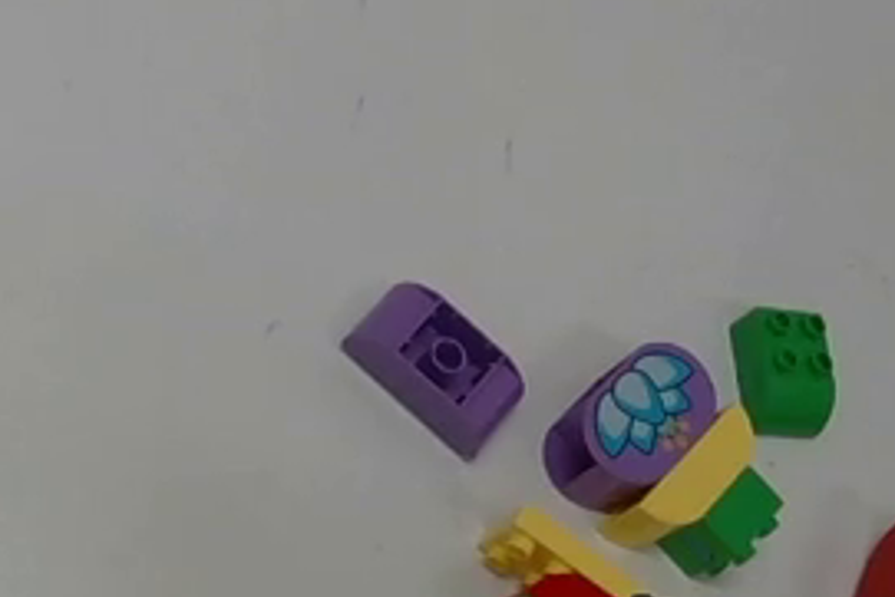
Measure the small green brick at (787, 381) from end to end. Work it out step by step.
Physical size ≈ 5.1 cm
Edges: (775, 308), (796, 435)
Apparent size = √((796 − 775)² + (435 − 308)²) = 129 px
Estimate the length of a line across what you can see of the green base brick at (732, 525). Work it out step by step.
Physical size ≈ 4.2 cm
Edges: (682, 568), (773, 492)
Apparent size = √((773 − 682)² + (568 − 492)²) = 119 px
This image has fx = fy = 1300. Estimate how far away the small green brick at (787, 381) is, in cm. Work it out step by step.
Depth = focal length × physical size ÷ apparent size = 1300 × 5.1 ÷ 129 = 51.4 cm
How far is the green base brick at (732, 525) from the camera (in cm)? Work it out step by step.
Depth = focal length × physical size ÷ apparent size = 1300 × 4.2 ÷ 119 = 45.9 cm
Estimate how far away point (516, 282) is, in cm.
49.9
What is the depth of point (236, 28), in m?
0.50
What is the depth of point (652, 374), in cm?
46.6
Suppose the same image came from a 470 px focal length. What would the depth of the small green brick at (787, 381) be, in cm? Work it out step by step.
Depth = focal length × physical size ÷ apparent size = 470 × 5.1 ÷ 129 = 18.6 cm
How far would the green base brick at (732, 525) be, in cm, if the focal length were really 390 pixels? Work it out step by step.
Depth = focal length × physical size ÷ apparent size = 390 × 4.2 ÷ 119 = 13.8 cm
